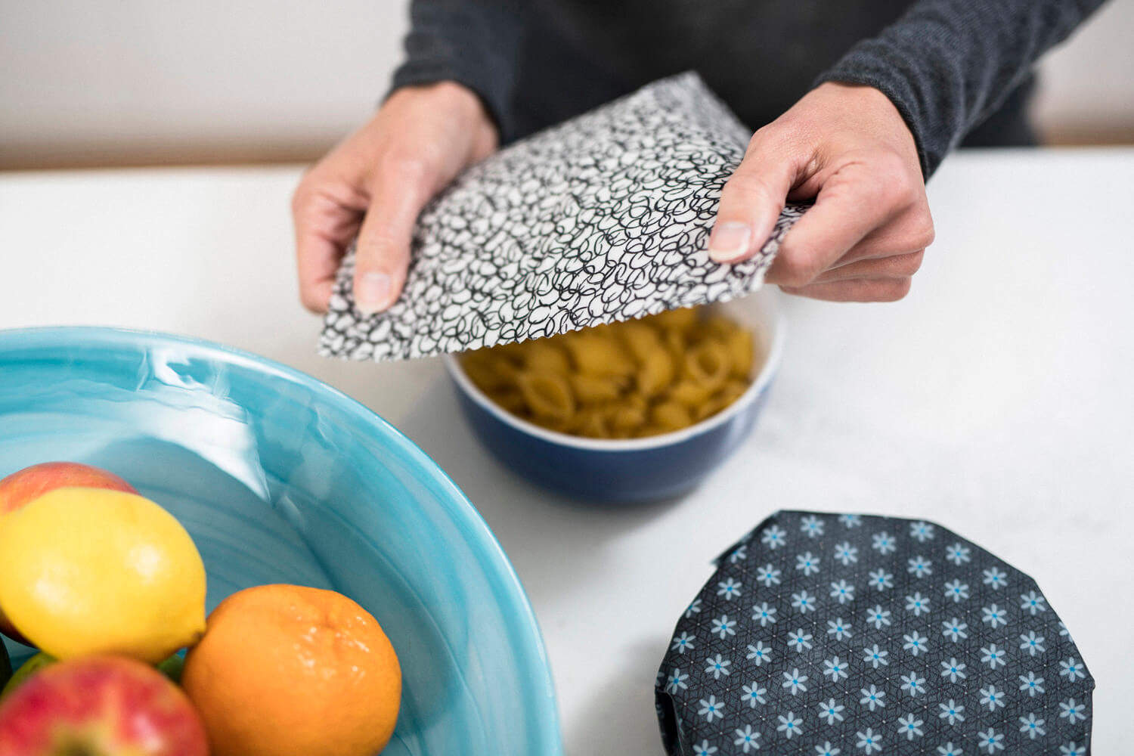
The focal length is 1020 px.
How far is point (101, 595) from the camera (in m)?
0.305
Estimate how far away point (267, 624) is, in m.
0.325
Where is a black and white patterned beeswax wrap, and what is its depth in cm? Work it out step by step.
Pixel: (568, 233)
Opposite edges: (320, 346), (745, 145)
Apparent span = sqrt((745 - 320)**2 + (346 - 145)**2) = 470 px
True span ~ 19.0 cm
Depth = focal length * true span / apparent span = 1020 * 19.0 / 470 = 41.2 cm
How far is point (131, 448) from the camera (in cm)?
38.6
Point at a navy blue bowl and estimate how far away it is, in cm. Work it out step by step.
Pixel: (630, 454)
Opposite edges: (505, 463), (766, 395)
Apparent span = sqrt((766 - 505)**2 + (463 - 395)**2) = 270 px
True span ~ 11.8 cm
Depth = focal length * true span / apparent span = 1020 * 11.8 / 270 = 44.6 cm
